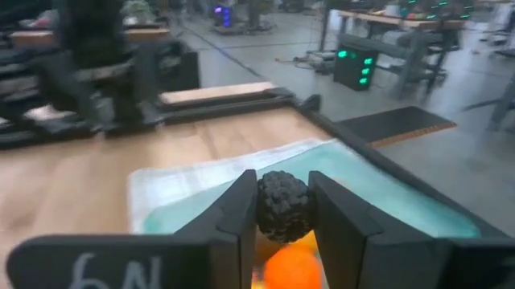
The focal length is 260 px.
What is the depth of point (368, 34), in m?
3.522
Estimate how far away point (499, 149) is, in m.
2.071
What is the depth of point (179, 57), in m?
0.332
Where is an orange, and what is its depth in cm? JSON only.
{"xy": [292, 267], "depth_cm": 23.3}
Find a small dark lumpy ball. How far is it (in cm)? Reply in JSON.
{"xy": [286, 208], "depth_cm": 8.9}
